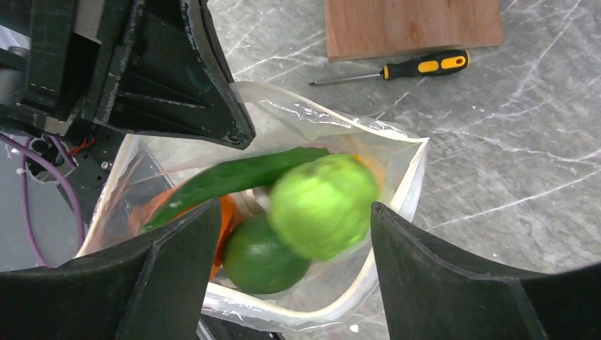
| distance between the spot at column 405, row 279 and the spot at column 563, row 191 (centimetres) | 37 |
| depth of the spot at column 105, row 159 (centimetres) | 42 |
| the spot at column 317, row 199 observed depth (centimetres) | 19 |
| nearer to lens (the spot at column 118, row 261 / the spot at column 405, row 279) | spot at column 118, row 261 |
| estimated depth of the spot at column 446, row 246 (centimetres) | 9 |
| camera range to the spot at column 434, row 23 (centimetres) | 40 |
| the spot at column 563, row 191 distance to camera (centimetres) | 35 |
